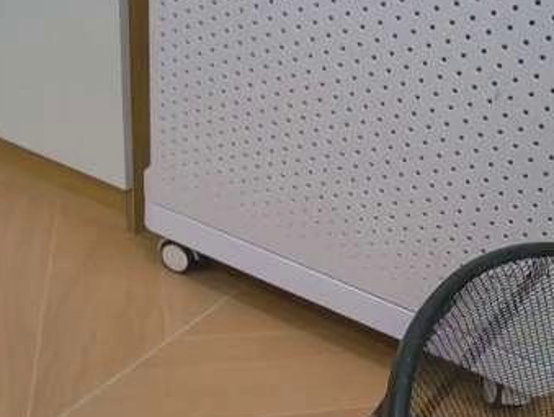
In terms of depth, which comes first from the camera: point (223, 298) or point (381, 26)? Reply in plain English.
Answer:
Point (381, 26), it seems.
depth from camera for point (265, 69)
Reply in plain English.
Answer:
Approximately 70.3 cm.
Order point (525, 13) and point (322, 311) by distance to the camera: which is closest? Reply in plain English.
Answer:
Point (525, 13) sits closer.
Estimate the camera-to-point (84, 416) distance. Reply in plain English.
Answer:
Maybe 65.6 cm.
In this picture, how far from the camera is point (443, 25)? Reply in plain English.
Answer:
Depth: 58.0 cm.
